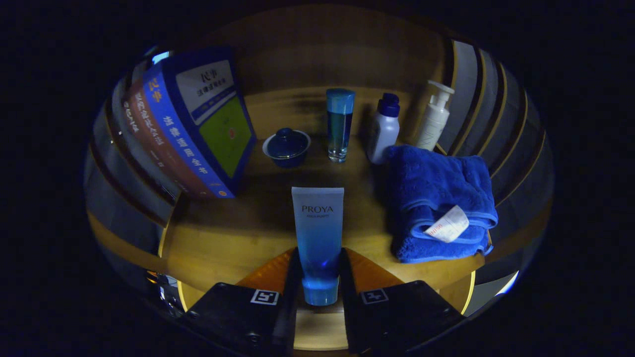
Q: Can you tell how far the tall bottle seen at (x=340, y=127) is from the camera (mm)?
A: The depth is 214 millimeters.
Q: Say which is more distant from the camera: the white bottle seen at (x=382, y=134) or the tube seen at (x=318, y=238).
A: Looks like the white bottle.
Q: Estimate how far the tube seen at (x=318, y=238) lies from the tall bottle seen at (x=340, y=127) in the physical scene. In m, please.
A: I'd say 0.175 meters.
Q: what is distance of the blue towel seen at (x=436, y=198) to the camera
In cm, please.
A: Around 14.0 centimeters.
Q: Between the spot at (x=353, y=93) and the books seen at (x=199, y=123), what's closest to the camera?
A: The books seen at (x=199, y=123) is nearer the lens.
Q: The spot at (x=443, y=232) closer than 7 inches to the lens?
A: Yes
